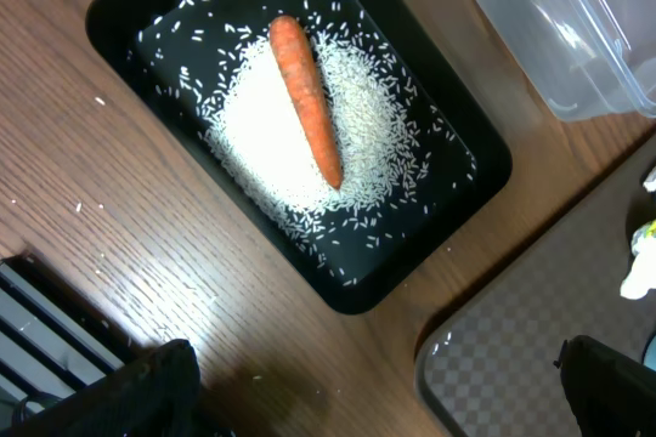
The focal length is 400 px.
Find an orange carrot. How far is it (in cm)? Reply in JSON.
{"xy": [289, 41], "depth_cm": 28.0}
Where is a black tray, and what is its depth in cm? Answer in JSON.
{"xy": [475, 155], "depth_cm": 34.4}
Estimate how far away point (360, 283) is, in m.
0.328
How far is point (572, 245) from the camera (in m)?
0.376
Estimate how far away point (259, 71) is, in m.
0.299
